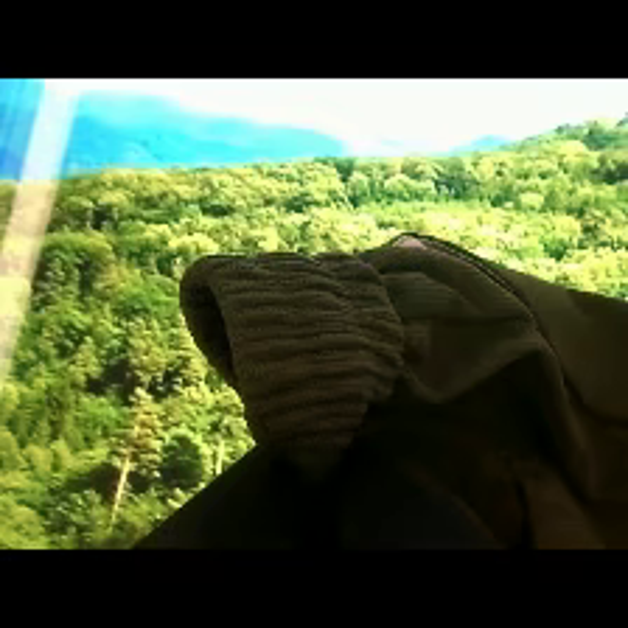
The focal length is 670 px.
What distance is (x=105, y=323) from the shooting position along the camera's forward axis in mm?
401

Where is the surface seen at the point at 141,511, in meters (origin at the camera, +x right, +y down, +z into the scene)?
(-0.085, 0.105, 0.379)

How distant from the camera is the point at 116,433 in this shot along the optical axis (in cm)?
38.8

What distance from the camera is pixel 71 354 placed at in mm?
404

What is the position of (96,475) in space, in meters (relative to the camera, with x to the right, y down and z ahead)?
(-0.113, 0.086, 0.388)

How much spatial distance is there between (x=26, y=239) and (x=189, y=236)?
11.4 centimetres

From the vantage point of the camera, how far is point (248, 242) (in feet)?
1.258

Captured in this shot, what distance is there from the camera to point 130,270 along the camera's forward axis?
1.316 feet

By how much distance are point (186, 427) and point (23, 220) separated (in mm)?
177

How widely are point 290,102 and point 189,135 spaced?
64 millimetres

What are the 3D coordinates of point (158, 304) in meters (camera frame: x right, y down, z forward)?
(-0.078, -0.012, 0.392)

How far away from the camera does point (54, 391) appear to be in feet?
1.322

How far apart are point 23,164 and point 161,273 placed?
13.1 cm

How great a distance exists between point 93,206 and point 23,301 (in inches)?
2.92

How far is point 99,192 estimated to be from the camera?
0.417 m

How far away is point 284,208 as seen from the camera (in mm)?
381

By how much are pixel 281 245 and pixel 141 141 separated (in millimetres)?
115

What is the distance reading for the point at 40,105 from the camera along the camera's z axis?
44.1 cm
